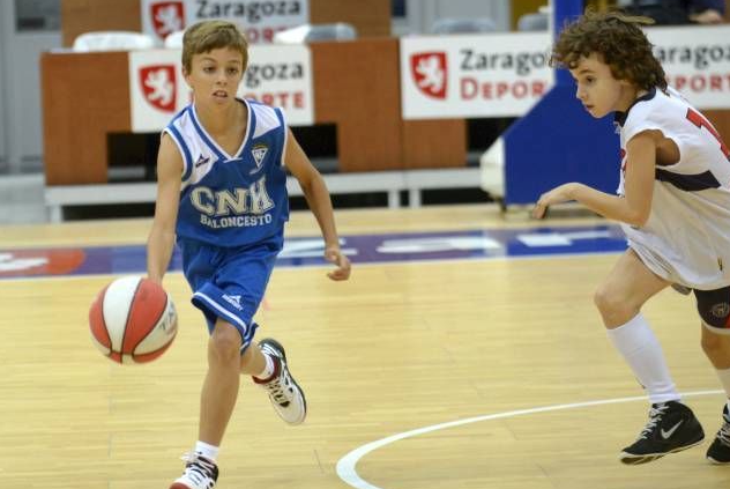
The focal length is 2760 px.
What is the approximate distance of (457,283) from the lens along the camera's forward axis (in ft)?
52.5

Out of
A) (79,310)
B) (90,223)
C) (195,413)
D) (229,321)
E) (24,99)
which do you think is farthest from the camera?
(24,99)

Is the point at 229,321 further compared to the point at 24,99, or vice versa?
the point at 24,99

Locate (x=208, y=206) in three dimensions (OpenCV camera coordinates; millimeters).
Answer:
(-479, -117, 8469)

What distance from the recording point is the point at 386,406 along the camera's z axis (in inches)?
408

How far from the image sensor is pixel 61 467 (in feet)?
29.4

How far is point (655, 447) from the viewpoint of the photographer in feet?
26.8

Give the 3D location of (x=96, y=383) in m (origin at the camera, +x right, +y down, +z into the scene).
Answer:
(-1.13, 0.58, 11.64)

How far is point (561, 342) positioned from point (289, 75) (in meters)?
10.8

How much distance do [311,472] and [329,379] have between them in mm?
2748

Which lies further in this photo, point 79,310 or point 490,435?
point 79,310

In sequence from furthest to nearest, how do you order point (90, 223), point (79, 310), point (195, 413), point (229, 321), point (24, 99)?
point (24, 99), point (90, 223), point (79, 310), point (195, 413), point (229, 321)

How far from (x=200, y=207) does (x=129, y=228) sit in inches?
541

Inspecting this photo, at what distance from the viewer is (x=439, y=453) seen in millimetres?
9003

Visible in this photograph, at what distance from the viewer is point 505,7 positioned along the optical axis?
3416cm

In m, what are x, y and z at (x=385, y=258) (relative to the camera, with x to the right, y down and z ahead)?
(0.13, 0.09, 18.06)

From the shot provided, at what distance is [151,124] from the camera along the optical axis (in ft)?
75.8

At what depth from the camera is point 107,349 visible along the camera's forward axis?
26.2ft

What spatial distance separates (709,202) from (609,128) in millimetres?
11955

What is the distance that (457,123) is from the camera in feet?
76.6

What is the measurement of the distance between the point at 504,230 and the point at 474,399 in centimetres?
977

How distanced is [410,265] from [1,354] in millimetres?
4999

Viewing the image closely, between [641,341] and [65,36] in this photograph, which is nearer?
[641,341]
